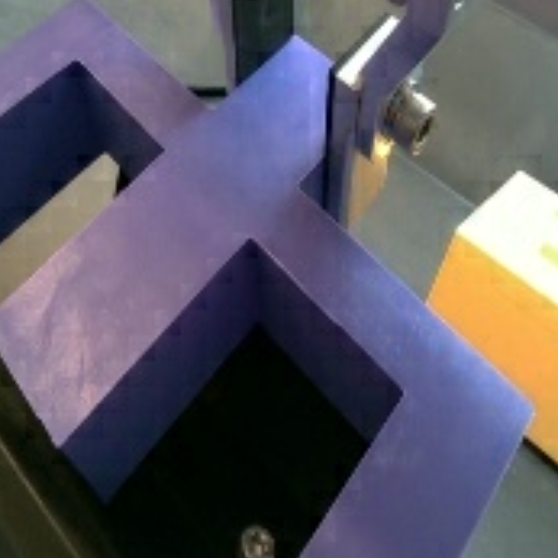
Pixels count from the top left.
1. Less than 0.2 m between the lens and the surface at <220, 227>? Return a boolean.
True
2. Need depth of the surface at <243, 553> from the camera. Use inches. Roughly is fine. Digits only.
5
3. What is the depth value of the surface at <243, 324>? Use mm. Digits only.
133
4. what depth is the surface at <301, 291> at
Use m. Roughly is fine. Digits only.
0.11
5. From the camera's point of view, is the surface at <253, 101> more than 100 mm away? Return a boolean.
True
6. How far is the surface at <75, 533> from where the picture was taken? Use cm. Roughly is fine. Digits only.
10
